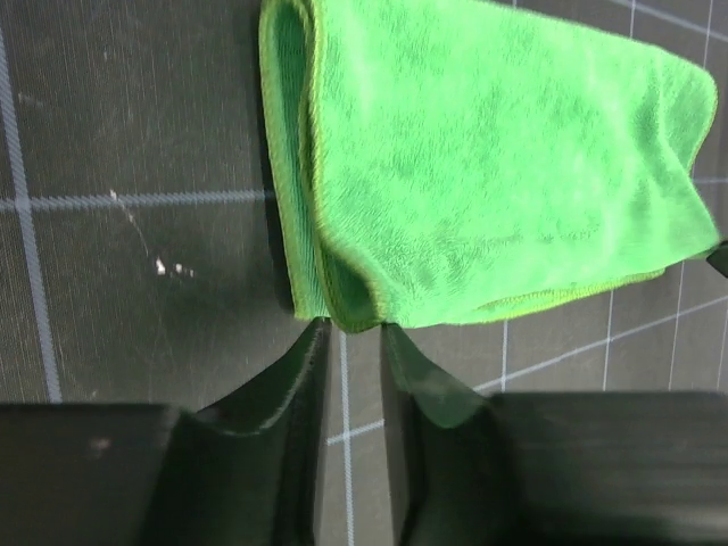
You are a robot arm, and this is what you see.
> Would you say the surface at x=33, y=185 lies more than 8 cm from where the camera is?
yes
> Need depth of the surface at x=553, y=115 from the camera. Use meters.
0.22 m
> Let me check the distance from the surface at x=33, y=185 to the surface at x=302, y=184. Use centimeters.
8 cm
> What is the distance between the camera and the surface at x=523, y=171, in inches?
9 in
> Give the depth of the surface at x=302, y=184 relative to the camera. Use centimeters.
16 cm
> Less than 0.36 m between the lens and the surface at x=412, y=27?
yes
